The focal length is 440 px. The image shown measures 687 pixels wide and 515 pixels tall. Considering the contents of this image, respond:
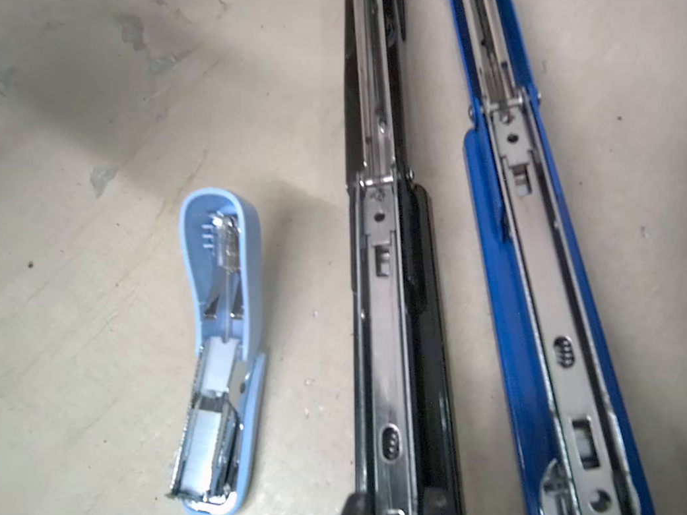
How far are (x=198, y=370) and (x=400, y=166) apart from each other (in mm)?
104

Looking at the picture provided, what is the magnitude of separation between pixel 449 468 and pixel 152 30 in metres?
0.28

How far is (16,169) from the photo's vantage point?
0.28m

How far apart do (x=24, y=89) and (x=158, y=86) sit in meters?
0.10

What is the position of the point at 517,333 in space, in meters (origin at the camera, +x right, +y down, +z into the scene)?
(0.059, 0.024, 0.145)

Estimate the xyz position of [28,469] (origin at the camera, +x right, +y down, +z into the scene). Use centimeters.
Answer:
(-13.4, 8.6, 20.8)

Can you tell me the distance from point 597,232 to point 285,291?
4.95 inches

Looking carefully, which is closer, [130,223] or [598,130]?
[598,130]

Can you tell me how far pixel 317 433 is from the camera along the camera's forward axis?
0.553ft

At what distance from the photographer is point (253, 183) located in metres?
0.22

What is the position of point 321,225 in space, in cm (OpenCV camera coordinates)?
(-0.8, -1.3, 19.8)

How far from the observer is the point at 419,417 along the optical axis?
0.13 m

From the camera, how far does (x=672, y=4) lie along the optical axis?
0.17 meters

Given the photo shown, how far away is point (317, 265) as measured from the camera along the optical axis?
0.629ft

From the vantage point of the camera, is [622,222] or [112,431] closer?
[622,222]

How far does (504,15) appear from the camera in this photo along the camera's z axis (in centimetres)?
17.1

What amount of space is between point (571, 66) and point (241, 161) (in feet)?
0.51

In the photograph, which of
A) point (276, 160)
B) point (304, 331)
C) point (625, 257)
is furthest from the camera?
point (276, 160)

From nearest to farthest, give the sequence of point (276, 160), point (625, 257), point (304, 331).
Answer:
1. point (625, 257)
2. point (304, 331)
3. point (276, 160)

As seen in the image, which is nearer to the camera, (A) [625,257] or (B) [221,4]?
(A) [625,257]

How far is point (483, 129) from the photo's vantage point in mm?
155

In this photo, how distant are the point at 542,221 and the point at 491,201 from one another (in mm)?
29

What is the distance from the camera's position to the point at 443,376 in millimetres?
150
